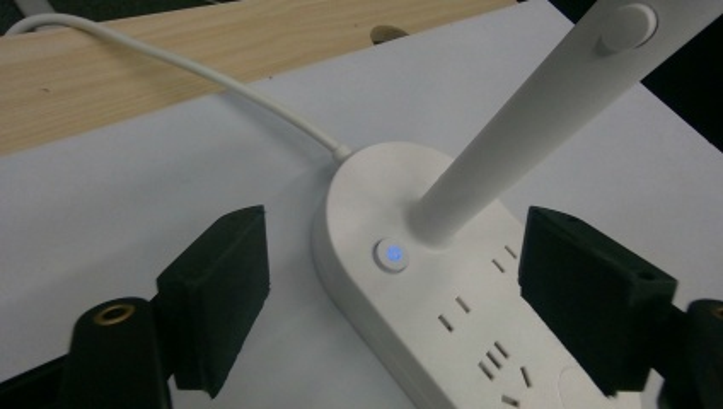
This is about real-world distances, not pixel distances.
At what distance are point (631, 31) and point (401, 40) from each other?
0.240 meters

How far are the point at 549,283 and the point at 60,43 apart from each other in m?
0.289

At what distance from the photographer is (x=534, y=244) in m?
0.094

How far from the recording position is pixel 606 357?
7.3cm

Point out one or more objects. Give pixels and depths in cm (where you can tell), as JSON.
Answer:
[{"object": "straight cylindrical stem", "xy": [512, 145], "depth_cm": 11.9}, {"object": "white cord", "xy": [214, 77]}, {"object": "round button", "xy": [391, 254], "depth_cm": 16.0}]

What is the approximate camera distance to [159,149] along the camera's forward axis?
18.5 centimetres

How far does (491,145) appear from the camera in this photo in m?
0.124

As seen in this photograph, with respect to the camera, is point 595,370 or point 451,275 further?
point 451,275

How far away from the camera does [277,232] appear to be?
0.183m

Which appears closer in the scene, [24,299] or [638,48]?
[638,48]

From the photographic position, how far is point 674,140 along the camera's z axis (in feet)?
1.206

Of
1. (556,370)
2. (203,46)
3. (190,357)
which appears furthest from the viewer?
(203,46)

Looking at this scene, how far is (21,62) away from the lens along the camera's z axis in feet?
0.685

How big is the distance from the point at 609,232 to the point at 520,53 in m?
0.188

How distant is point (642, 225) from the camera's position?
0.283m

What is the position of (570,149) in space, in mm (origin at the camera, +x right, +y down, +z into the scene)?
(173, -45, 302)

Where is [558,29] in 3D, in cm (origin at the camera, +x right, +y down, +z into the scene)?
(21.9, -19.2, 40.4)

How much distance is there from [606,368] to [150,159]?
0.194 m
